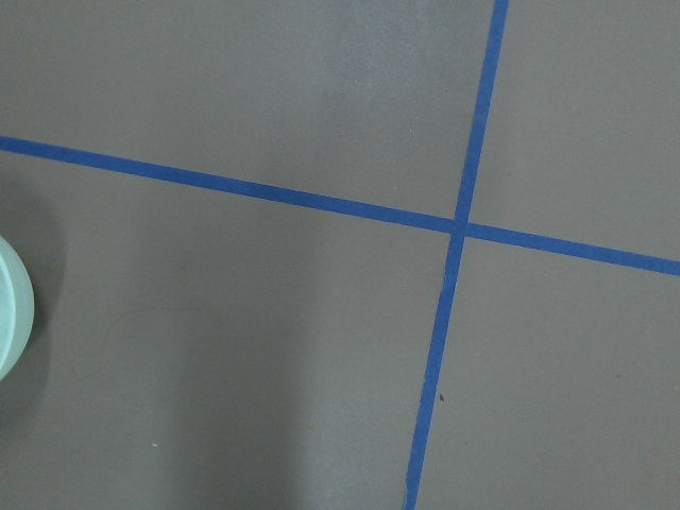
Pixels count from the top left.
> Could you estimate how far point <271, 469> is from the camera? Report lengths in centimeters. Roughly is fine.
approximately 34 centimetres
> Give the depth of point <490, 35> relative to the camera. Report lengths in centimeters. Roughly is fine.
approximately 34 centimetres
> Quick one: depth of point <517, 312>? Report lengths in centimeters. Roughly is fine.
approximately 34 centimetres
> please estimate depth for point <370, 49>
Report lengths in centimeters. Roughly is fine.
approximately 34 centimetres
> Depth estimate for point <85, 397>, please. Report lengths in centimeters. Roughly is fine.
approximately 34 centimetres
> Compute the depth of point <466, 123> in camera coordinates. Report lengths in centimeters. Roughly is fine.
approximately 34 centimetres
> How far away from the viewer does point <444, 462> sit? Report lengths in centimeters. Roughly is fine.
approximately 34 centimetres
